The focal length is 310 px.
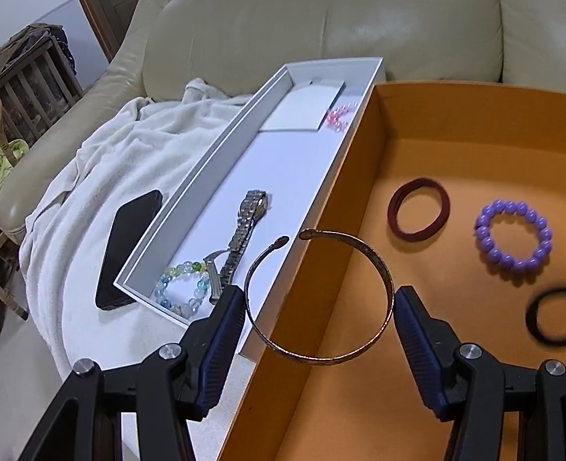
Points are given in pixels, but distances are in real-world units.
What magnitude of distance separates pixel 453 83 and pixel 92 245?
417 millimetres

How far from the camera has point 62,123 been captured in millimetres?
584

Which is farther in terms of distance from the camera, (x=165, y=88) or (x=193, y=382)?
(x=165, y=88)

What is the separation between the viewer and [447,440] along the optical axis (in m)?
0.118

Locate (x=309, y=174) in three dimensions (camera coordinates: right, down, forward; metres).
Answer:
(0.024, -0.051, 0.275)

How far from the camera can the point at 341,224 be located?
0.623 ft

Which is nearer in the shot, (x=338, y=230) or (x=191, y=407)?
(x=191, y=407)

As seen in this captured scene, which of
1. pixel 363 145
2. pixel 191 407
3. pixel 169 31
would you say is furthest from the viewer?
pixel 169 31

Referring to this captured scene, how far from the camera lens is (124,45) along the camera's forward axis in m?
0.711

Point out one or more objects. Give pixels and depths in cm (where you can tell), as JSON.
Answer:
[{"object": "metal bangle", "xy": [319, 295]}, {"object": "white tray", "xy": [196, 190], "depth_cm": 28.4}]

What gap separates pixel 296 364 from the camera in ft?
0.522

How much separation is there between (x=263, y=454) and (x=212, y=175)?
0.808 ft

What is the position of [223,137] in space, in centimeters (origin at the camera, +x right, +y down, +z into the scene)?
(-6.3, -9.5, 30.7)

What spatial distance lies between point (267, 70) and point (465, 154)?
12.54 inches

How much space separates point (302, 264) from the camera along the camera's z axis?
0.507 ft

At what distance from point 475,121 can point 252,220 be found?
0.668ft

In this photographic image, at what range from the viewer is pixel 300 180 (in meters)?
0.274

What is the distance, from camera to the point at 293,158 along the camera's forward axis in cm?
29.6
